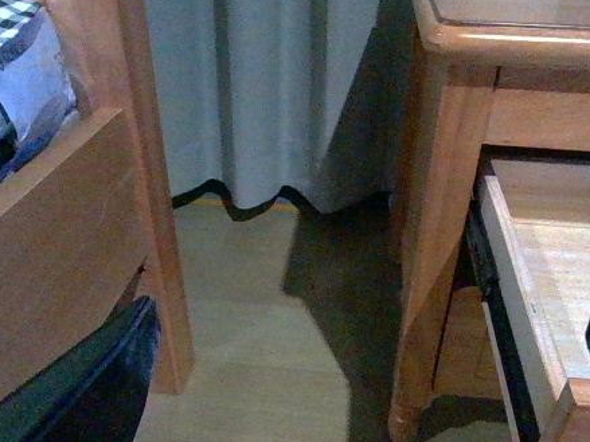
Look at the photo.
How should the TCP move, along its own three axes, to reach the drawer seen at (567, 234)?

right by 16.2 cm, down by 13.3 cm and forward by 23.6 cm

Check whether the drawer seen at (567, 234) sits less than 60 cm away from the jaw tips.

yes

